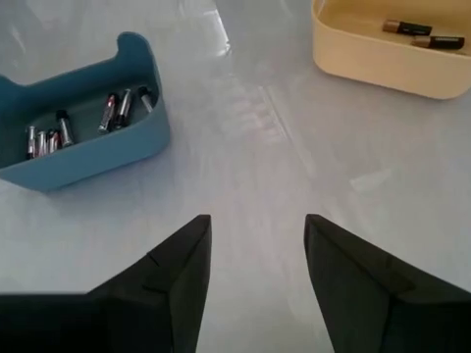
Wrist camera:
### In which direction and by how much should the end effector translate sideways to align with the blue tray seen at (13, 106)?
left: 21.3 centimetres

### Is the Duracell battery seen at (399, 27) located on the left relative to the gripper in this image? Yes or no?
no

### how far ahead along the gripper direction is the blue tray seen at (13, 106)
19.9 centimetres

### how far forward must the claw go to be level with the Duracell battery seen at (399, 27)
24.7 centimetres

